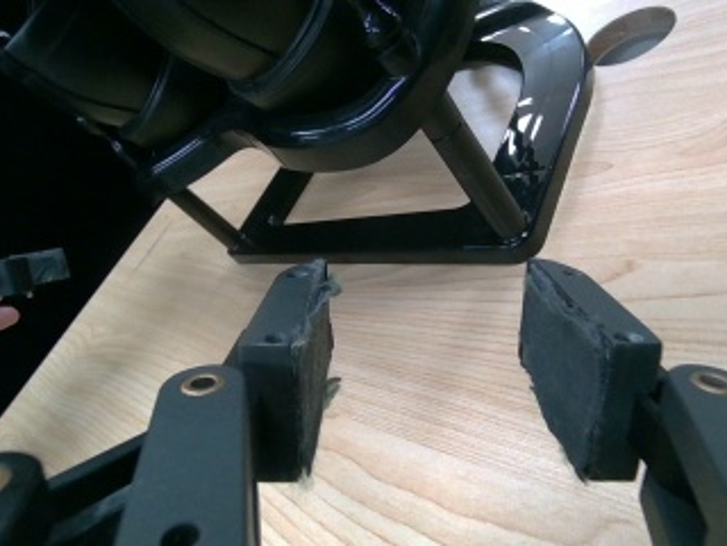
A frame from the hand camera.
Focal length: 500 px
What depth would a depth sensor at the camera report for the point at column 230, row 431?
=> 6.1 centimeters
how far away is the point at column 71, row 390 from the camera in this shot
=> 46.8 centimeters
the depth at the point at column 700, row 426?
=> 5.7 centimeters
